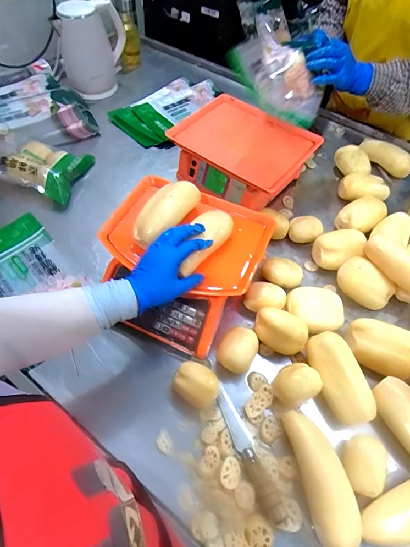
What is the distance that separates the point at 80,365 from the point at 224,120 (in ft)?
2.113

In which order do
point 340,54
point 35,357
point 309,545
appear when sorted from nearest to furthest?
point 35,357, point 309,545, point 340,54

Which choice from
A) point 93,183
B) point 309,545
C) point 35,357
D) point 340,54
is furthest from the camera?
point 93,183

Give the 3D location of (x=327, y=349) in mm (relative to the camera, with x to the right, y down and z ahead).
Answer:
(209, 130, 564)

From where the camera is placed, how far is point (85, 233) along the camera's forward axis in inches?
33.75

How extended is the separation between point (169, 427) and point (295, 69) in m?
0.762

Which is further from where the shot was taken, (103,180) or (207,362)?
(103,180)

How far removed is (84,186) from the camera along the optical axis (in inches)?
33.34

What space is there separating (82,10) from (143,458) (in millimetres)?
1123

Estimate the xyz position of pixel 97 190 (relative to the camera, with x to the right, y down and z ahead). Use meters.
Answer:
(-0.285, -0.220, 0.871)

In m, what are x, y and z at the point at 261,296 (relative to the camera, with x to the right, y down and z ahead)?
(0.106, 0.043, 0.623)

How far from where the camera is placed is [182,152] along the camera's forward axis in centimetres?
78.0

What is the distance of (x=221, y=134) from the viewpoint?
2.650 ft

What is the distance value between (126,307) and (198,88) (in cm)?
91.4

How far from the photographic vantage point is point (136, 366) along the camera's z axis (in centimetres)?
61.2

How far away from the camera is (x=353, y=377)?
1.758 ft

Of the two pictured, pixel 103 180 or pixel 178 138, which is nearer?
pixel 178 138

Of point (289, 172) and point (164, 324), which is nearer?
point (164, 324)

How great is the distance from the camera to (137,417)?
21.74 inches

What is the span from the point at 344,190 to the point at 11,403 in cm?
81.7

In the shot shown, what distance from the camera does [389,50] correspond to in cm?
82.5

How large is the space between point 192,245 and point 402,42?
0.781m

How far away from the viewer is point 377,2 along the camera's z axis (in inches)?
31.61
